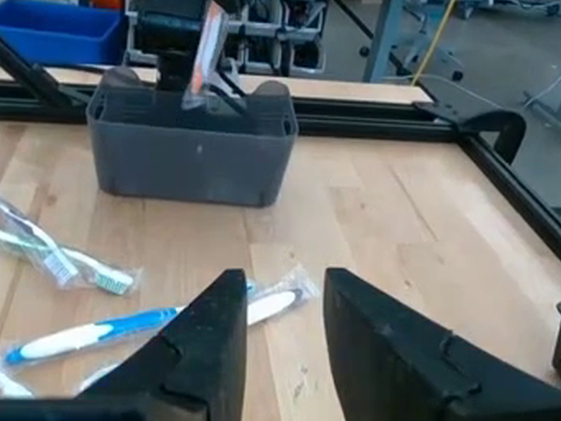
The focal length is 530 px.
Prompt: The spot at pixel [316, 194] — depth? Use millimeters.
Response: 560 millimeters

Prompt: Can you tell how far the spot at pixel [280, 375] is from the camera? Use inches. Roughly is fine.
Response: 14 inches

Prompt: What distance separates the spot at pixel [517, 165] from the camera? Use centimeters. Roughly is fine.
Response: 265 centimeters

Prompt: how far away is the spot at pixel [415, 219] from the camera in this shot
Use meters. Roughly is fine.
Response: 0.55 meters

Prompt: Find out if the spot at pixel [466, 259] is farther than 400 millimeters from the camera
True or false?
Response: true

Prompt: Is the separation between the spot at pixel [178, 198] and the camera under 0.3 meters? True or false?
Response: false

